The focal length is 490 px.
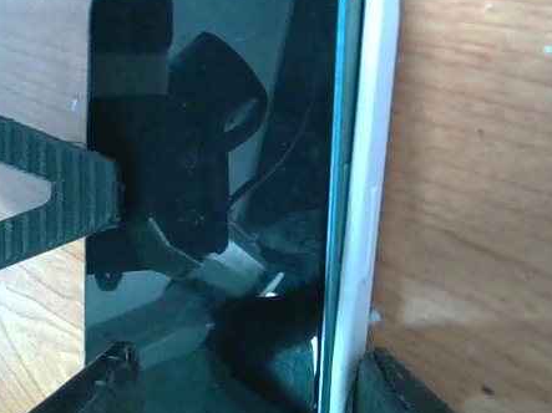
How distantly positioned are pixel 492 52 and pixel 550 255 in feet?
0.12

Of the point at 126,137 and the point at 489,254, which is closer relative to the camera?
the point at 489,254

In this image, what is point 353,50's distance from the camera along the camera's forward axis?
0.281 ft

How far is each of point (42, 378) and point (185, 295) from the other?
9.7 cm

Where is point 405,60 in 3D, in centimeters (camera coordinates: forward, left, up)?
(9.7, -2.5, 2.9)

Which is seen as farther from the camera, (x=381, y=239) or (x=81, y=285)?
(x=81, y=285)

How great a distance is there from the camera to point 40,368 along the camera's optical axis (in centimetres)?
16.8

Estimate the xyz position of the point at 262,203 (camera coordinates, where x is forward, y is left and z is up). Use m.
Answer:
(0.094, 0.003, 0.001)

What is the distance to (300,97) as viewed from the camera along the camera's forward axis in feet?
0.29

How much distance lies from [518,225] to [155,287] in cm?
7.6

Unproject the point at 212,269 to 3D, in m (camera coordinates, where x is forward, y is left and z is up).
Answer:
(0.102, 0.013, -0.013)

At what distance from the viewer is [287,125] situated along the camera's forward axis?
0.296 ft

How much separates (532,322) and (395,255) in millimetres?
26

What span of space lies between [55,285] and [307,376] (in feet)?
0.37

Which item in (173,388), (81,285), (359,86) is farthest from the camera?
(81,285)

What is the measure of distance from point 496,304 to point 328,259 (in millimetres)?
30

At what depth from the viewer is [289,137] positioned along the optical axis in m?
0.09

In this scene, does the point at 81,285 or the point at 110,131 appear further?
the point at 81,285

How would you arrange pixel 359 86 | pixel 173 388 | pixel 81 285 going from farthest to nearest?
pixel 81 285 → pixel 173 388 → pixel 359 86

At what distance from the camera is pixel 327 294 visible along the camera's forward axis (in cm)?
8.7

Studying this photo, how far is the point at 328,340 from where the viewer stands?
0.286ft

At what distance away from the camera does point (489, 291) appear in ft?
0.29

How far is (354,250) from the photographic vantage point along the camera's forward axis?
8.7 centimetres
